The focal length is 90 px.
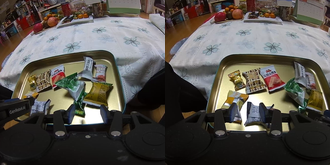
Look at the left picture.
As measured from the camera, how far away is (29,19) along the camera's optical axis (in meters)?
2.060

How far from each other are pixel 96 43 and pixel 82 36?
0.315 feet

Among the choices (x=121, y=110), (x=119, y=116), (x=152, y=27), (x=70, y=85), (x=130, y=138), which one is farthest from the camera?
(x=152, y=27)

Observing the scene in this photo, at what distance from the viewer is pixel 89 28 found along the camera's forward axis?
18.11 inches

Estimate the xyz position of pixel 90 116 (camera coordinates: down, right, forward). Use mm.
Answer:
(73, 16, 194)

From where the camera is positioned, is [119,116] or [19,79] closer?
[119,116]

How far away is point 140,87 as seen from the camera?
277 millimetres

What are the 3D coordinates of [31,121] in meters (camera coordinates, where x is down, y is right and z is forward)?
(0.035, -0.046, 0.072)

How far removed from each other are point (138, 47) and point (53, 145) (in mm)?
386

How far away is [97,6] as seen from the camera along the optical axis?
0.481 meters

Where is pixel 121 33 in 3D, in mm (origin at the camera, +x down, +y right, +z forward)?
(-232, 180, 376)

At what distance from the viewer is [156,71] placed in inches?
9.98

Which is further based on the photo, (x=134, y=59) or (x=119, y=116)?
(x=134, y=59)

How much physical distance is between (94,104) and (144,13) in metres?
2.673

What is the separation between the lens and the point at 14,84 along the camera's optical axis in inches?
15.54

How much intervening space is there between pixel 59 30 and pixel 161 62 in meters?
0.579

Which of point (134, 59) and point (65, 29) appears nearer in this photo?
point (134, 59)

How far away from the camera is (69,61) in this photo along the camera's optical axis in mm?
303

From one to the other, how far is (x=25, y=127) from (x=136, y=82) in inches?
12.04

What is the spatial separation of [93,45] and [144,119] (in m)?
0.338

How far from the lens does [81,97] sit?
0.677ft

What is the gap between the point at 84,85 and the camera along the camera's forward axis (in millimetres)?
245

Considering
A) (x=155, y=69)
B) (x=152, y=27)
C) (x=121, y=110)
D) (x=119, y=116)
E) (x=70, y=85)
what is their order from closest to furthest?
(x=119, y=116)
(x=121, y=110)
(x=70, y=85)
(x=155, y=69)
(x=152, y=27)
